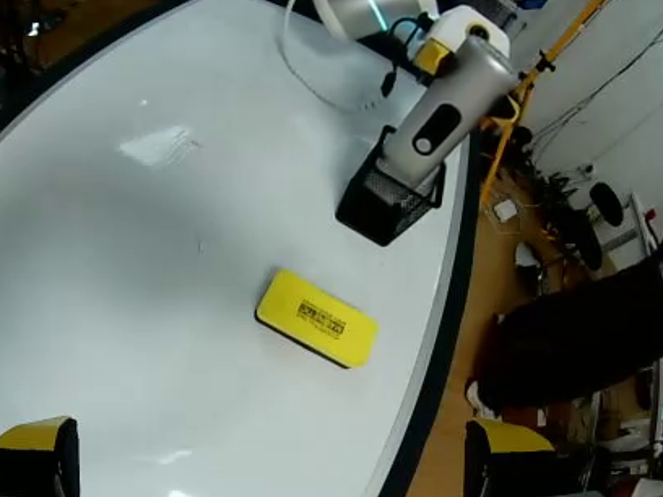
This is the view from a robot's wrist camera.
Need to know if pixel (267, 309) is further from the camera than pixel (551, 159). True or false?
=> False
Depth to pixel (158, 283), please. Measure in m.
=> 0.278 meters
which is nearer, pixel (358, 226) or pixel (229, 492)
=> Pixel (229, 492)
